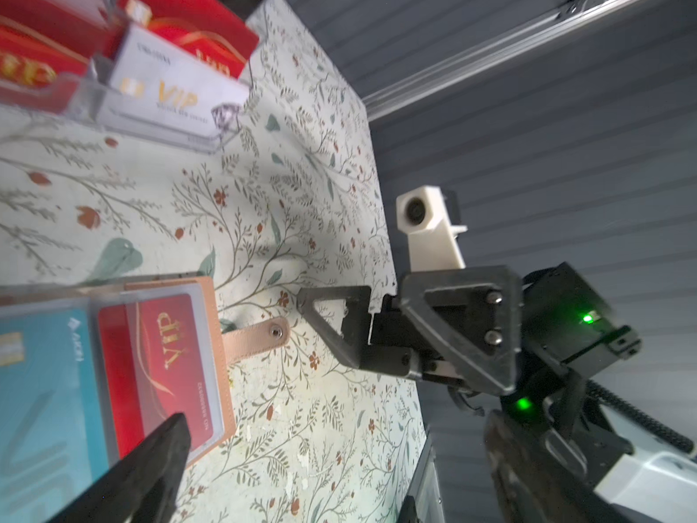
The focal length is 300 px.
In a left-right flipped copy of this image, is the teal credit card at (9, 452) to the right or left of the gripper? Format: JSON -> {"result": "right"}
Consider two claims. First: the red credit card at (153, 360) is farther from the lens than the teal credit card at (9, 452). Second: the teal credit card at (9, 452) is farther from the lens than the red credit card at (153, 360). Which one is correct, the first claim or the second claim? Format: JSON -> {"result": "the first claim"}
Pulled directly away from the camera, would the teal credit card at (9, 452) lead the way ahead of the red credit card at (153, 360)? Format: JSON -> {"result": "no"}
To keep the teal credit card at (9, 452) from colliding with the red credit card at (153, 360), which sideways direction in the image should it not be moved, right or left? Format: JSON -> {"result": "right"}
